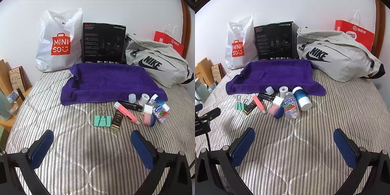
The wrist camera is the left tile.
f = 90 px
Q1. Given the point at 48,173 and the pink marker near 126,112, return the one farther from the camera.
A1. the pink marker near 126,112

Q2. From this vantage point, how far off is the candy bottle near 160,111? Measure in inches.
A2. 8.7 inches

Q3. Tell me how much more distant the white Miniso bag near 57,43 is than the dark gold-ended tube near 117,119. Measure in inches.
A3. 3.6 inches

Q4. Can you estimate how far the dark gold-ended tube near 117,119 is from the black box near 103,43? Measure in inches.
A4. 14.7 inches

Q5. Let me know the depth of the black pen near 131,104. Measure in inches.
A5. 10.5 inches

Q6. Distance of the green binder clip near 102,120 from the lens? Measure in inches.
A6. 8.8 inches

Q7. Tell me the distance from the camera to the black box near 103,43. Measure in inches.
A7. 15.9 inches

